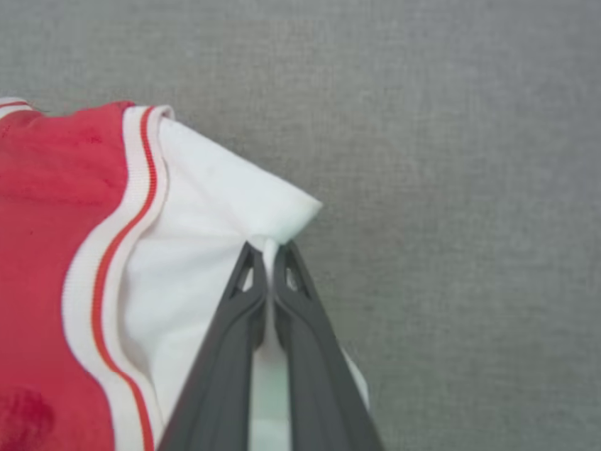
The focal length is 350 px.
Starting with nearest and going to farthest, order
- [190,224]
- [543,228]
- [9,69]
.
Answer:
[190,224] < [543,228] < [9,69]

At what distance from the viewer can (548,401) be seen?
0.499 ft

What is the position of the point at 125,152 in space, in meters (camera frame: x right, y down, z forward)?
(-0.076, -0.032, 0.144)

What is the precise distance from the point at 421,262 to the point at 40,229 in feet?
0.577

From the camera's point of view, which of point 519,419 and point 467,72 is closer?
point 519,419

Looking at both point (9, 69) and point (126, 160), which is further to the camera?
point (9, 69)

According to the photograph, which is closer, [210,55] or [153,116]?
[153,116]

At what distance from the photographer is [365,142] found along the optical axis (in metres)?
0.170

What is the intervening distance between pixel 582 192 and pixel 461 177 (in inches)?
2.17

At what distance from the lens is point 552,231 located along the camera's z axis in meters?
0.163

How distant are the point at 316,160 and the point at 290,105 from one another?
32 millimetres

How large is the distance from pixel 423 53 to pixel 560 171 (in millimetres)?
85

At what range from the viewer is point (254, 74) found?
17.8 centimetres

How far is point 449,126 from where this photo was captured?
0.562 ft

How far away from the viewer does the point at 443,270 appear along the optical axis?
0.160m

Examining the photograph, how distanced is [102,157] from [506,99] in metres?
0.192

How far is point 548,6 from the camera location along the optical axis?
18.6cm

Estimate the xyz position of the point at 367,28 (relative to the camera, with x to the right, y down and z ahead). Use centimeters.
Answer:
(3.4, -10.3, 18.3)

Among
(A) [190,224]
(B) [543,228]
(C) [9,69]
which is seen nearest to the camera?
(A) [190,224]

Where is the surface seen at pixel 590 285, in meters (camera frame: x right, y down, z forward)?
(0.127, 0.026, 0.159)

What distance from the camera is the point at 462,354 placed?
0.155 m

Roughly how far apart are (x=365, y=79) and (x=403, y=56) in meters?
0.023

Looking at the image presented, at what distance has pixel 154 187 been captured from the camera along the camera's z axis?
14.0 centimetres
